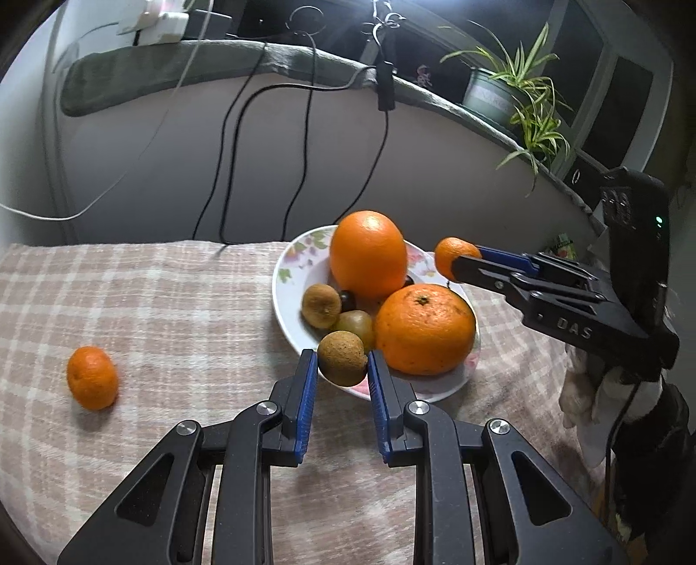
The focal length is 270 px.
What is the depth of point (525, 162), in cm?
40.8
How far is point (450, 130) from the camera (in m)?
0.337
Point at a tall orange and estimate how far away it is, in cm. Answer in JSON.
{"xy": [368, 260], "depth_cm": 19.2}
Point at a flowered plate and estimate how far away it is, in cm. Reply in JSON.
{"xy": [303, 264], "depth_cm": 21.3}
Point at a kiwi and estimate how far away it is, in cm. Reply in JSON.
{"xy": [320, 300], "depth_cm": 17.2}
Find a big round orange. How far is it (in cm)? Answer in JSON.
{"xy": [424, 324], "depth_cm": 15.6}
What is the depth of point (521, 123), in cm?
29.0
